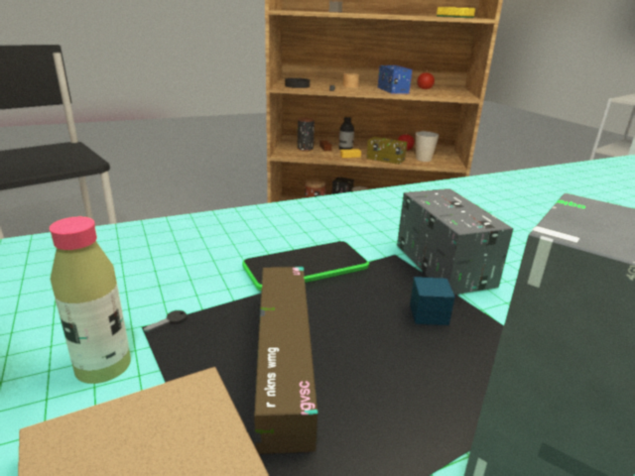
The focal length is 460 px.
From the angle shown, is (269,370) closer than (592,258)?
No

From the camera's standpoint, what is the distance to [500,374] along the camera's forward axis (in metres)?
0.235

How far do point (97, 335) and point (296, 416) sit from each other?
0.568 ft

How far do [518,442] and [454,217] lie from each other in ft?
1.027

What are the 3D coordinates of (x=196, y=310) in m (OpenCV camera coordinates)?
(-0.125, 0.076, 0.479)

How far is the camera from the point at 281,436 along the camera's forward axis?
1.050ft

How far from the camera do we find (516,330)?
0.222m

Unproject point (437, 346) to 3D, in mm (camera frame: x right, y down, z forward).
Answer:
(114, 104, 439)

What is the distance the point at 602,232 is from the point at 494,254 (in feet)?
1.029

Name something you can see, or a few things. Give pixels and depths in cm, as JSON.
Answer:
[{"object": "bottle", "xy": [88, 302], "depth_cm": 35.0}, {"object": "phone", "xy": [311, 259], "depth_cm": 56.7}, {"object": "cube", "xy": [432, 300], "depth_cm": 45.7}, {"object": "box", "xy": [285, 367], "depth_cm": 35.1}]

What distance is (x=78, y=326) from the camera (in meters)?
0.356

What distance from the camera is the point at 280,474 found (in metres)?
0.313

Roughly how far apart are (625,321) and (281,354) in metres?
0.240

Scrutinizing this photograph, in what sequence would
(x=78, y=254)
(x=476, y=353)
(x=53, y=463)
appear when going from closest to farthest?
1. (x=53, y=463)
2. (x=78, y=254)
3. (x=476, y=353)

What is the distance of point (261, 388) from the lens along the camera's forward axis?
0.331 metres

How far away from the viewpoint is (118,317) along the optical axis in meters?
0.377

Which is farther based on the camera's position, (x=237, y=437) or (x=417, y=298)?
(x=417, y=298)

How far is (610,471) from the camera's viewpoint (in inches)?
8.52
